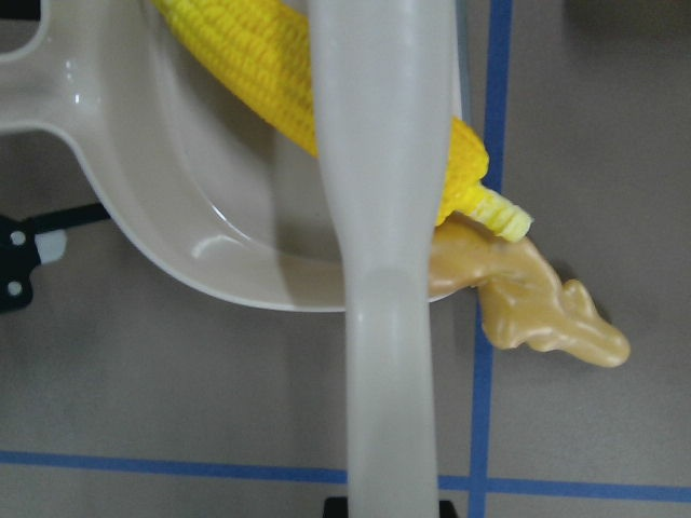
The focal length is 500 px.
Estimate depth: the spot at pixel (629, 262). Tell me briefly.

From the viewpoint of this photo, the spot at pixel (629, 262) is 253 mm away.

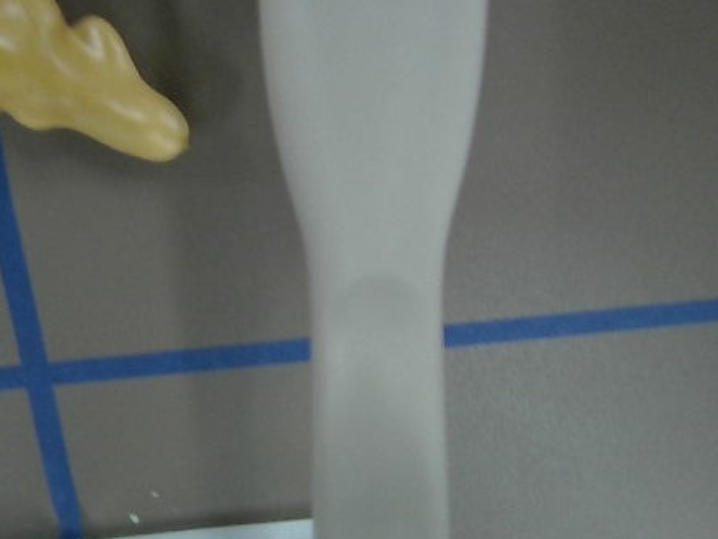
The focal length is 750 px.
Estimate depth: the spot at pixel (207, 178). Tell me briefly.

From the viewpoint of this photo, the spot at pixel (207, 178) is 259 mm away.

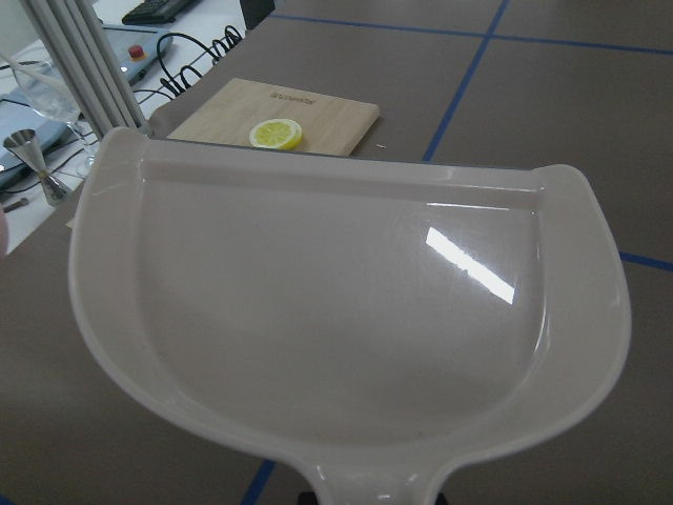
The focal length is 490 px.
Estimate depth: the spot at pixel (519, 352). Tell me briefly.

From the viewpoint of this photo, the spot at pixel (519, 352) is 222 mm away.

